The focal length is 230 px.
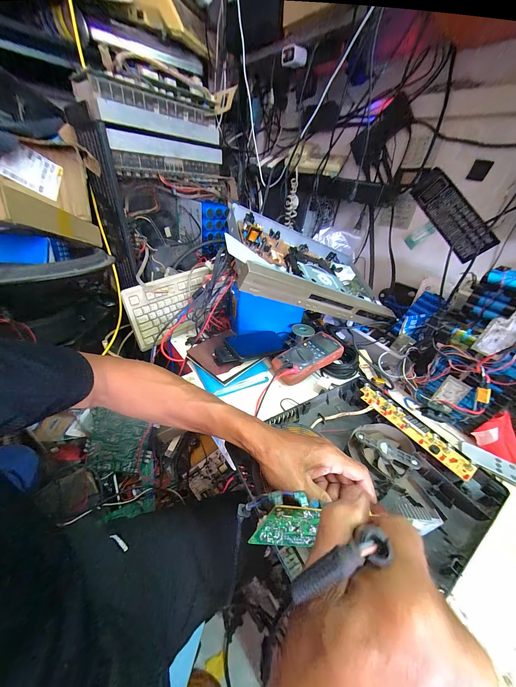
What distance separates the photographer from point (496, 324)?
1.202 ft

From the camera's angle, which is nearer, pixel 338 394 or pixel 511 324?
pixel 511 324

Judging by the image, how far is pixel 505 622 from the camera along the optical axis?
0.861 feet

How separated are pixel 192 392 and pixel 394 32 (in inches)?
28.52

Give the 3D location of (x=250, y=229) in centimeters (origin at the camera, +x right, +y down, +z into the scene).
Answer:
(-1.6, -25.8, 51.9)

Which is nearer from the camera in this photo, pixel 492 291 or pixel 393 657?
pixel 393 657

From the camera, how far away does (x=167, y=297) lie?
1.866 feet

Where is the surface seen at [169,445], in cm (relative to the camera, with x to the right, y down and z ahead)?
(-28.3, 32.8, 74.0)

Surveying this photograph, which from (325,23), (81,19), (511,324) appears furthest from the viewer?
(81,19)

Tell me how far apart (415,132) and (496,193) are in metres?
0.234

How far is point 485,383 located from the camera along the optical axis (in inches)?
15.39

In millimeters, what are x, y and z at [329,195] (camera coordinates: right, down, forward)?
(206, -430, 667)

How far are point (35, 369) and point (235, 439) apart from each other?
0.239 m

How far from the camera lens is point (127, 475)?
722 mm

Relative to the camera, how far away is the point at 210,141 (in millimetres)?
667

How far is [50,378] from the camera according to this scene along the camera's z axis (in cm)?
26.0

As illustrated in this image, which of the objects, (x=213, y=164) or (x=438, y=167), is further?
(x=213, y=164)

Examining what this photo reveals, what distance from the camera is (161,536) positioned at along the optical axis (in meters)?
0.440

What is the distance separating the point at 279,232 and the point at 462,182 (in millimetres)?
425

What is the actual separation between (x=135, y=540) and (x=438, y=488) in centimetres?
52.5

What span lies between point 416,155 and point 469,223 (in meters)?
0.213

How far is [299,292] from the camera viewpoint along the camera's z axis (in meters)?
0.452

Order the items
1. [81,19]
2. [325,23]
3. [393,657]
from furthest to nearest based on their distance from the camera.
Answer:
[81,19], [325,23], [393,657]
